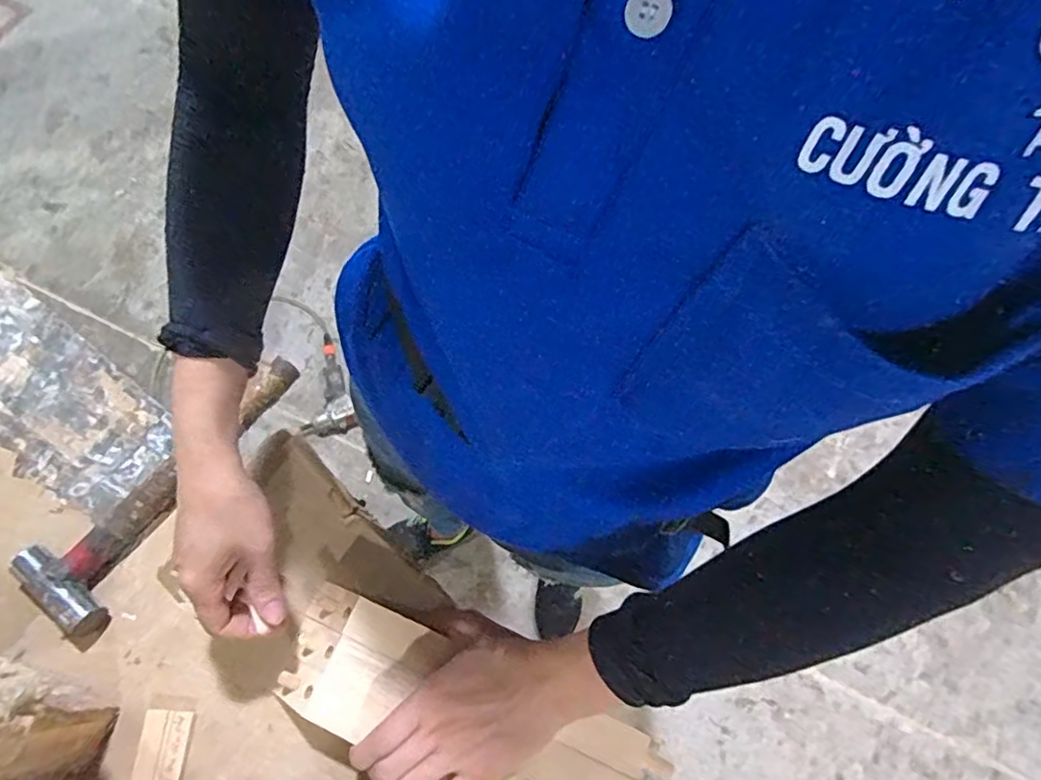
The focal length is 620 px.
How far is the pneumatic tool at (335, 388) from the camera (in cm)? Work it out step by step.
Edges: (330, 338), (304, 436)
True size parallel to the image plane ≈ 24.0 cm
Size in the image = √((330 - 304)² + (436 - 338)²) = 101 px
Depth = focal length · true size / size in the image = 620 · 24.0 / 101 = 147.3 cm
